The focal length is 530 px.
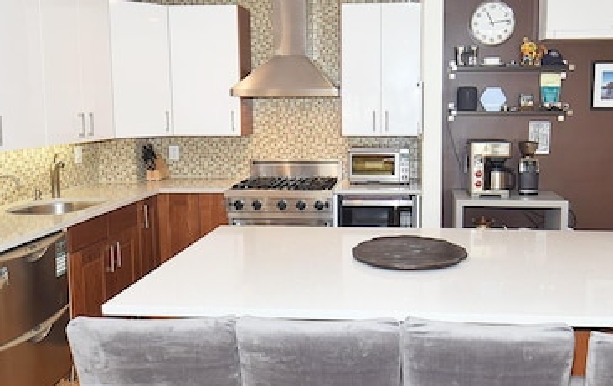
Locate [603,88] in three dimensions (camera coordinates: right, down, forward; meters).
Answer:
(2.18, -0.76, 3.60)

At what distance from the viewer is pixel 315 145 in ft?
14.7

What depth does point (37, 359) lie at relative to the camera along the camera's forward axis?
2.86 m

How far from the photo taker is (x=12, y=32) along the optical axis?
2.93 metres

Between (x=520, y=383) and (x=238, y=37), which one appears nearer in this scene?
(x=520, y=383)

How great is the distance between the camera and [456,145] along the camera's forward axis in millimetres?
3878

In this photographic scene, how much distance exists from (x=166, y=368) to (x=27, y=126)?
2.14 m

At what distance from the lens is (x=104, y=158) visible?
14.9ft

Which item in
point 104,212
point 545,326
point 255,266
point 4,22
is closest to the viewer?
point 545,326

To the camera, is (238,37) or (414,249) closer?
(414,249)

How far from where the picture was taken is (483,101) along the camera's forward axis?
3.73 metres

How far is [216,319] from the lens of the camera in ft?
4.83

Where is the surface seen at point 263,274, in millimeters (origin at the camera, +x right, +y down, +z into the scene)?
(-145, 292, 2016)

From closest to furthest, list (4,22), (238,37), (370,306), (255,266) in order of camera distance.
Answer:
(370,306), (255,266), (4,22), (238,37)

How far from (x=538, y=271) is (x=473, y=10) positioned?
2.41 meters

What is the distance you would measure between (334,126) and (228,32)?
111 centimetres

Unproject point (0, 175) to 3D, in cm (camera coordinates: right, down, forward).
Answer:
(-175, -12, 336)

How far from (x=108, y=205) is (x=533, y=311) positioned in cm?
269

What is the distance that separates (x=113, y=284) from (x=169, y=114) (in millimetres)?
1376

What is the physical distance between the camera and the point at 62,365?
3111 millimetres

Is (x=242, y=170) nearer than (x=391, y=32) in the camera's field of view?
No

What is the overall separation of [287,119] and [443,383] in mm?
3362

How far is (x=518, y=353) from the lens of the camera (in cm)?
128
